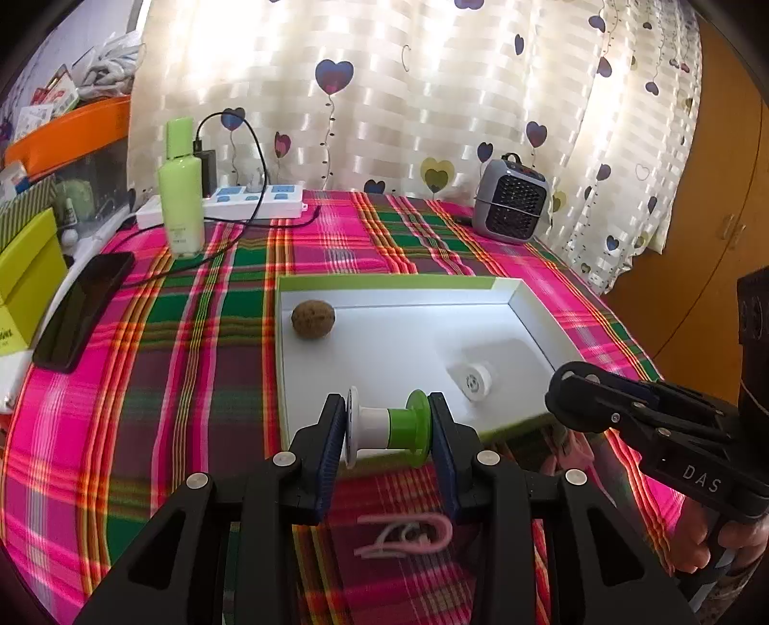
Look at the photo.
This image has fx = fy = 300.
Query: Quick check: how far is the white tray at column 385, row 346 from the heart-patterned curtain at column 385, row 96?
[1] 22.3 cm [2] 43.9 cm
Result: [2]
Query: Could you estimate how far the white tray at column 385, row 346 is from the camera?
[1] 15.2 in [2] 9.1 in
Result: [2]
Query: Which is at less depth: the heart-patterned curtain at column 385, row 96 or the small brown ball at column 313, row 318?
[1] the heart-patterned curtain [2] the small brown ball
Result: [2]
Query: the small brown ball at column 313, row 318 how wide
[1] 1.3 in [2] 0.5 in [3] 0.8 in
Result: [1]
